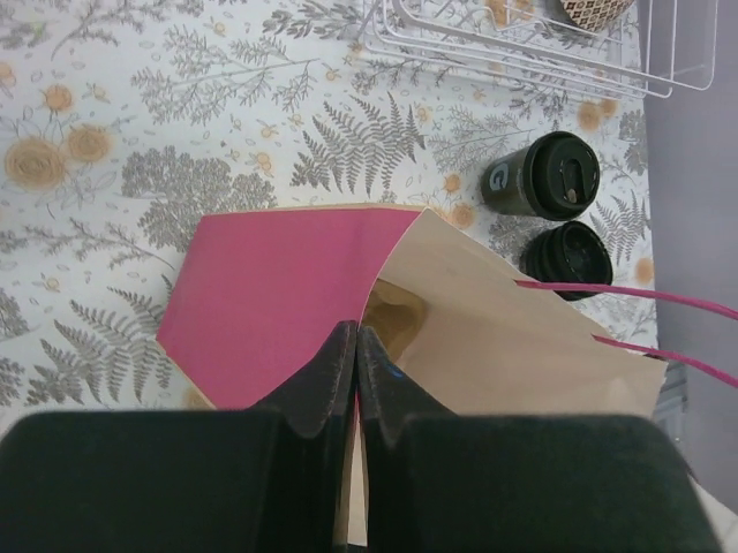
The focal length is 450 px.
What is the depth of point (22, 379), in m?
0.35
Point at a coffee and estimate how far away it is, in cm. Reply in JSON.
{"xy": [549, 179], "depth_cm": 42.1}
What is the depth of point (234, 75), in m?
0.41
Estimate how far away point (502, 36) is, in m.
0.52
